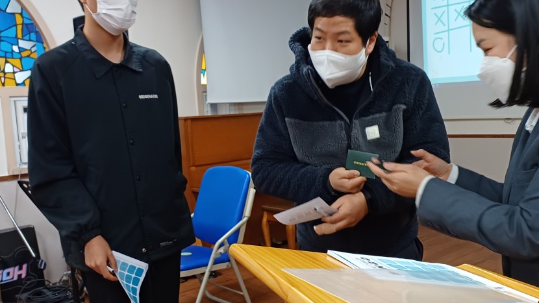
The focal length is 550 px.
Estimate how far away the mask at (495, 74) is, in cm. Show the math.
Edge pixels: (515, 45), (504, 103)
Real size ≈ 11.6 cm
Size in pixels = √((515 - 504)² + (103 - 45)²) = 59 px
Distance = focal length × real size / size in pixels = 550 × 11.6 / 59 = 108.1 cm
